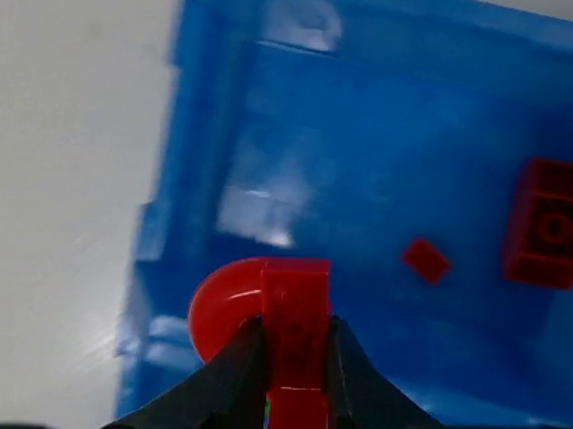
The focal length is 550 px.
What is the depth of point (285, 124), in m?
0.32
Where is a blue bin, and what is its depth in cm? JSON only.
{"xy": [359, 115], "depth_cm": 30.9}
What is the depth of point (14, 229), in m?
0.35
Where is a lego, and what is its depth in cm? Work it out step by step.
Pixel: (559, 195)
Edge pixels: (540, 284), (564, 163)
Apparent size = √((564 − 540)² + (284 − 163)²) = 123 px
True size ≈ 6.2 cm
Depth = focal length × true size / apparent size = 550 × 6.2 / 123 = 27.7 cm
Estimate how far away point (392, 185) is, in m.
0.31
